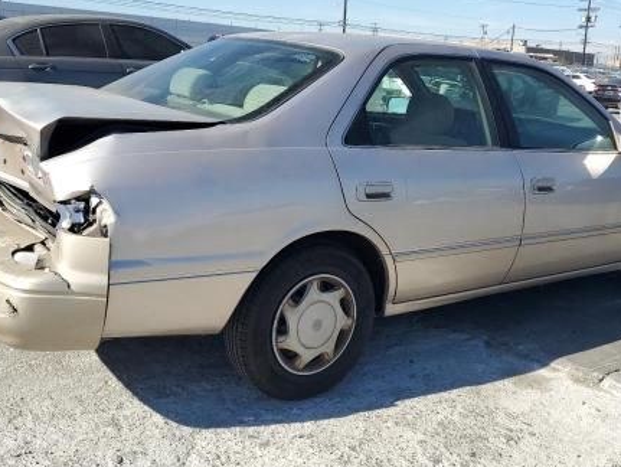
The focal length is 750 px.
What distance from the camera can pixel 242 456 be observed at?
2.77m

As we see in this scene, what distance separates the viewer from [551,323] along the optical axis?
4.32 m

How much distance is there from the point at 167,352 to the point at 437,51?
1934 mm

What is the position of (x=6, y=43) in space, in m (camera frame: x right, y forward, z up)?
(-2.96, 7.29, 1.85)

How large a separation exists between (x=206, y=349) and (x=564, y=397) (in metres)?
1.66

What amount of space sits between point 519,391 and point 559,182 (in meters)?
1.11

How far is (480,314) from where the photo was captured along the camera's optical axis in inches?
171

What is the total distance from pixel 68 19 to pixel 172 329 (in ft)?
19.3

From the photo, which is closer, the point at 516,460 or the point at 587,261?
the point at 516,460

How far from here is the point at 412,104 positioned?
3482 mm

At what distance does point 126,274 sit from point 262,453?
2.72 feet

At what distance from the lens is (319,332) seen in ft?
10.3

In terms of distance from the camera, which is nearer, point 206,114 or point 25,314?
point 25,314

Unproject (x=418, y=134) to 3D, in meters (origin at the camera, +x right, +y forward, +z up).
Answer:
(0.50, 3.44, 0.46)

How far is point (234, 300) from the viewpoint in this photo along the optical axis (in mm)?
2855

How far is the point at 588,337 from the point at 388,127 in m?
1.79

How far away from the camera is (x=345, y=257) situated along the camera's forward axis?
3108 millimetres

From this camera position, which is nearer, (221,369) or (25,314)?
(25,314)

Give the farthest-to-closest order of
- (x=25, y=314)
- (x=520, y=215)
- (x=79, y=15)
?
(x=79, y=15), (x=520, y=215), (x=25, y=314)

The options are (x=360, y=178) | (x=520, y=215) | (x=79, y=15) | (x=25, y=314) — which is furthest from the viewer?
(x=79, y=15)

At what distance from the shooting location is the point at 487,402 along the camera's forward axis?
3.31 m

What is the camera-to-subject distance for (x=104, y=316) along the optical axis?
2.62 meters

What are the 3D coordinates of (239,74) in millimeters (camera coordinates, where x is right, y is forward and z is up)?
(-326, 3447, 737)
